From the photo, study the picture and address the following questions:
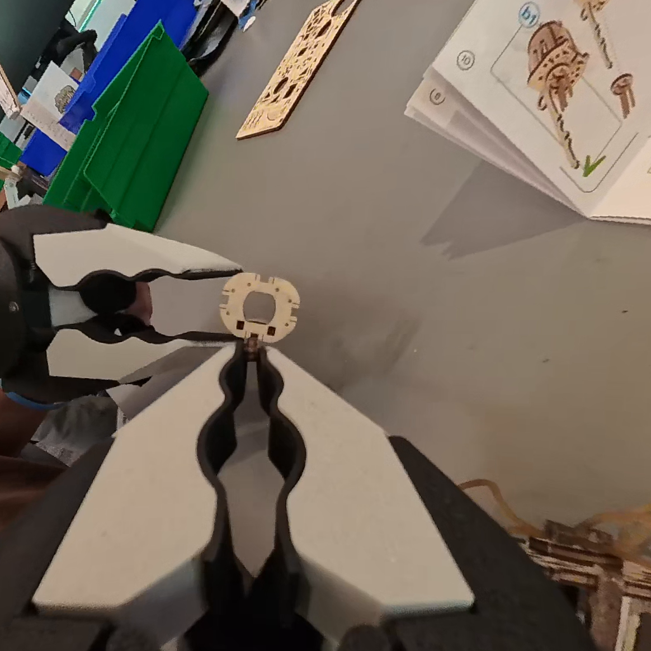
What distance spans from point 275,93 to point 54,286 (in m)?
0.392

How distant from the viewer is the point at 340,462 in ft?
0.286

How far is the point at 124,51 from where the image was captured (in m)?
0.820

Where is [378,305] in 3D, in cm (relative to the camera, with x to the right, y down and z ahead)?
(2.6, -0.8, 26.1)

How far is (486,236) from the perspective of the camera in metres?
0.243

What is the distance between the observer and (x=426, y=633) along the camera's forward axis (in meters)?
0.057

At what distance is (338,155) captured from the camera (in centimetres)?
37.6

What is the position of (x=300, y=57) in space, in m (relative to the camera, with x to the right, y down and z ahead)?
(-0.035, -0.272, 0.525)

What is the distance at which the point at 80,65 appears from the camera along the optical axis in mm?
3214

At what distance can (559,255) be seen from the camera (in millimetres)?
213

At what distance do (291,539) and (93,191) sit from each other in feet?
2.556

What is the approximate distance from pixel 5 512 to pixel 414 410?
255 mm

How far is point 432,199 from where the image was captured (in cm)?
28.1

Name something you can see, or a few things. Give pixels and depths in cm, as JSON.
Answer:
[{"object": "grey table", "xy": [475, 325], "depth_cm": 21.7}, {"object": "cut-out wooden sheet", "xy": [301, 58], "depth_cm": 51.9}]
